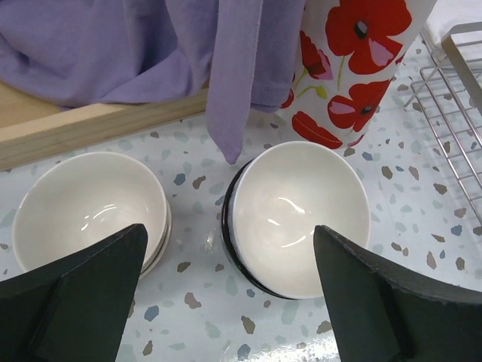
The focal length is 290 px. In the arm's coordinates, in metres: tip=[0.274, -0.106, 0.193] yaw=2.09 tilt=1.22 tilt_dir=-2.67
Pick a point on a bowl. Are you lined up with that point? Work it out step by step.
Bowl: pixel (96, 194)
Going straight down, the gripper lands at: (215, 268)
Offset right in the image ≈ -0.115 m
Offset up in the image ≈ 0.060 m
Image right, in the arm's axes = (cos(yaw), sin(yaw)) = (cos(2.09), sin(2.09)) = (-0.496, 0.868)
Image up, in the arm's axes = (-sin(yaw), cos(yaw)) = (-0.868, -0.496)
Move = offset right · image right + offset up · image up = -0.115 · (-0.496, 0.868) + 0.060 · (-0.868, -0.496) = (0.005, -0.130) m
New position = tip + move = (0.274, -0.106) + (0.005, -0.130) = (0.279, -0.236) m
Distance to move = √(0.005² + (-0.130)²) = 0.130 m
Lined up (within 0.02 m)? 0.130 ≥ 0.02, so no
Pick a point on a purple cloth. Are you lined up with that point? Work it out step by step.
Purple cloth: pixel (72, 53)
Going straight down, the gripper lands at: (215, 268)
Offset right in the image ≈ -0.166 m
Offset up in the image ≈ 0.219 m
Image right, in the arm's axes = (cos(yaw), sin(yaw)) = (cos(2.09), sin(2.09)) = (-0.496, 0.868)
Image up, in the arm's axes = (-sin(yaw), cos(yaw)) = (-0.868, -0.496)
Move = offset right · image right + offset up · image up = -0.166 · (-0.496, 0.868) + 0.219 · (-0.868, -0.496) = (-0.108, -0.253) m
New position = tip + move = (0.274, -0.106) + (-0.108, -0.253) = (0.166, -0.359) m
Distance to move = √((-0.108)² + (-0.253)²) = 0.275 m
Lined up (within 0.02 m)? 0.275 ≥ 0.02, so no
